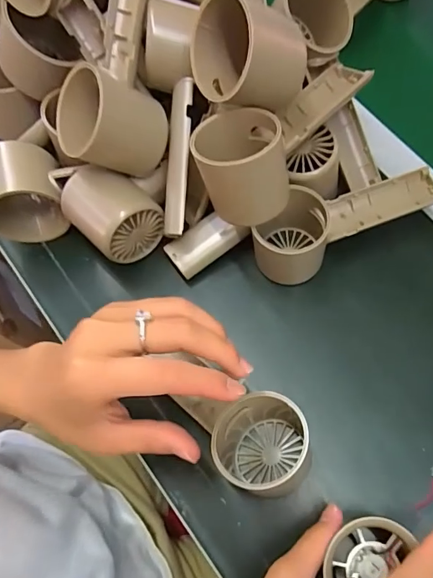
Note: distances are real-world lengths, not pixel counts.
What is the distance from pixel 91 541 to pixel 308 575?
0.606ft

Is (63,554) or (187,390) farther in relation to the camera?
(63,554)

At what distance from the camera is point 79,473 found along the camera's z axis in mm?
405

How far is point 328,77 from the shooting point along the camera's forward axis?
0.341 metres

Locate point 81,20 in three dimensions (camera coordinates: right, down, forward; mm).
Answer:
(-86, -181, 349)

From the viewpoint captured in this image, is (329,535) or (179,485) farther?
(179,485)

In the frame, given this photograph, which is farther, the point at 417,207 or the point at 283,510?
the point at 417,207

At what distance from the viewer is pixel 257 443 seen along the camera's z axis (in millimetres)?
282

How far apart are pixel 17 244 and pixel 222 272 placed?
16.6 centimetres

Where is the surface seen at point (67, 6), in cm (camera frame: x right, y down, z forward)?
(-9.4, -18.6, 34.5)

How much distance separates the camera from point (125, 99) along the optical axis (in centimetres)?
31.6

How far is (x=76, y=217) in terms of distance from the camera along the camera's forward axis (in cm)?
35.2

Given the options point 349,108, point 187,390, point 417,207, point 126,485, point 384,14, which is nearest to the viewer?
point 187,390

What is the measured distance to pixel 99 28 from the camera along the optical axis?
1.115 ft

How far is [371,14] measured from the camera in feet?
1.671

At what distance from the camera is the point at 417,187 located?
34.0 cm

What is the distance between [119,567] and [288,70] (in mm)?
416

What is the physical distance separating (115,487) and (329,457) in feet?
0.817

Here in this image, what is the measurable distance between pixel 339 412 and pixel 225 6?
27.1 cm

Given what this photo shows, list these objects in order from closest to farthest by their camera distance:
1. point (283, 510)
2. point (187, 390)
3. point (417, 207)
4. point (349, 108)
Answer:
1. point (187, 390)
2. point (283, 510)
3. point (417, 207)
4. point (349, 108)

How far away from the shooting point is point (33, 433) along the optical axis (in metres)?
0.474

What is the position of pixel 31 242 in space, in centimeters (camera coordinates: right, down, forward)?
(-14.4, -3.0, 38.7)

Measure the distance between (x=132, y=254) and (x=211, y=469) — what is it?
0.179m
